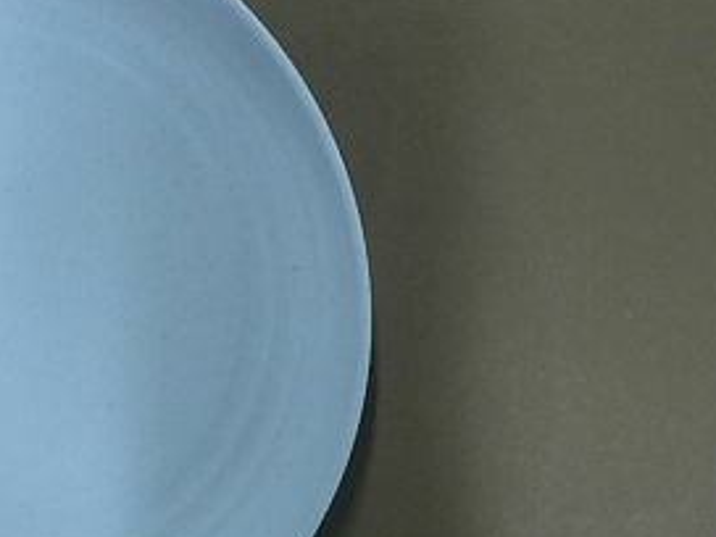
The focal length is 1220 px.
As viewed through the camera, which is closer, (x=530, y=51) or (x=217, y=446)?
(x=530, y=51)

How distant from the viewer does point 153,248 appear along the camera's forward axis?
13.49 inches

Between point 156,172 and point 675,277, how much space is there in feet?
0.475

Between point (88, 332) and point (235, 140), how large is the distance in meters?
0.070

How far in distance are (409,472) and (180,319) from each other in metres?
0.077

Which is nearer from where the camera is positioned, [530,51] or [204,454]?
[530,51]

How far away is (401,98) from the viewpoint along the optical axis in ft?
1.081

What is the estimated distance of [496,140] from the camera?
328mm

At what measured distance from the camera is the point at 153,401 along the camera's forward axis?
0.349 metres

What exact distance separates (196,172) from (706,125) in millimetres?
139

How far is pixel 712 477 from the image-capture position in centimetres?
33.4

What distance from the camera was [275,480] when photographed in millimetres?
336

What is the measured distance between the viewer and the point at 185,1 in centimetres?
31.6

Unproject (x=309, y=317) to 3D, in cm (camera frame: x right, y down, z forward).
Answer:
(-1.3, 1.3, 33.2)

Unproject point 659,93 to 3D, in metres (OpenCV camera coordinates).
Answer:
(0.080, -0.047, 0.319)

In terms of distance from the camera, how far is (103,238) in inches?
13.55

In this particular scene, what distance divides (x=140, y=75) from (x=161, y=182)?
0.099ft

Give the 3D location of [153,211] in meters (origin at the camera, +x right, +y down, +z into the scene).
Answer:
(-0.056, -0.016, 0.341)

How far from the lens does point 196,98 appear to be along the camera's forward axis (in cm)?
33.1

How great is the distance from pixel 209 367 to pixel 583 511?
11.1cm
